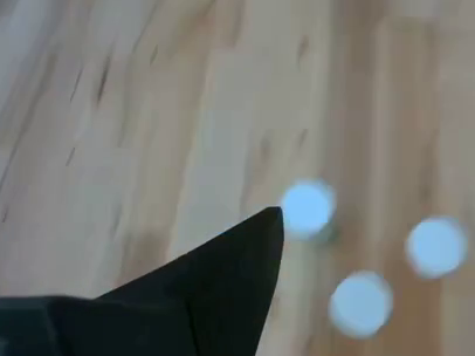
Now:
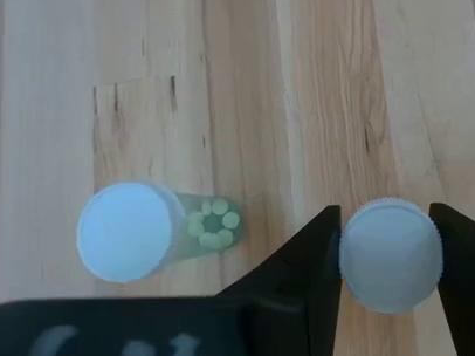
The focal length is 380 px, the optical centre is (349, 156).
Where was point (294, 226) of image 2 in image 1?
[370, 239]
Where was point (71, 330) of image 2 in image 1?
on the gripper
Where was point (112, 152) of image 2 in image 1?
[258, 174]
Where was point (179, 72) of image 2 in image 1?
[309, 131]
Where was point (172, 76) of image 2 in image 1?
[305, 129]
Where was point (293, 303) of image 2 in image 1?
on the gripper
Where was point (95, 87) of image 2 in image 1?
[253, 132]
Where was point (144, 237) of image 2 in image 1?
[316, 215]
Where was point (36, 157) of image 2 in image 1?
[209, 170]
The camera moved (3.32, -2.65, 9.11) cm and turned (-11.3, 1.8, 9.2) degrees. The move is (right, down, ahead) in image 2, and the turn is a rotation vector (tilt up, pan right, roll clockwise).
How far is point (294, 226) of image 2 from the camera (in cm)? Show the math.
In image 1: (370, 239)
Lens distortion: small
Without the rotation = (370, 239) rotated by (11.3, -1.8, -9.2) degrees = (364, 160)
Shift in x = 364 − 294 = 70 px
Pixels from centre = 364 − 349 = 15 px
Depth = (focal length × move right − pixels from centre × move ahead) ÷ shift = (380 × 3.32 − 15 × 9.11) ÷ 70 = (1261.6 − 136.65) ÷ 70 = 1124.95 ÷ 70 = 16.1 cm
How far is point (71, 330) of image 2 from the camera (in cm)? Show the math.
In image 1: it moves with the camera, so can't triangulate
Depth ≈ 3.6 cm
